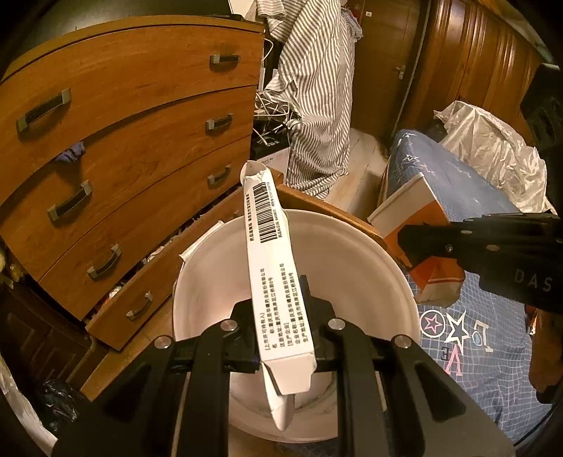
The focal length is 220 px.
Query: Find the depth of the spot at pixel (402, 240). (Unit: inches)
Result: 4.8
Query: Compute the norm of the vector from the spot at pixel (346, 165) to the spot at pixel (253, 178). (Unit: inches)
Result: 58.2
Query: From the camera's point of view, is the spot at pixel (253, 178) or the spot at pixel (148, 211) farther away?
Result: spot at pixel (148, 211)
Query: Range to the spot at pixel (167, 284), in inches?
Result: 23.7
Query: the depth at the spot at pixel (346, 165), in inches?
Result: 56.9
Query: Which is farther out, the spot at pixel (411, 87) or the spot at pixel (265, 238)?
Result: spot at pixel (411, 87)
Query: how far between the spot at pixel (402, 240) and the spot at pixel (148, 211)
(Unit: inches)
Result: 20.4
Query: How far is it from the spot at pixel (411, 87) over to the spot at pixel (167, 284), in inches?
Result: 95.5
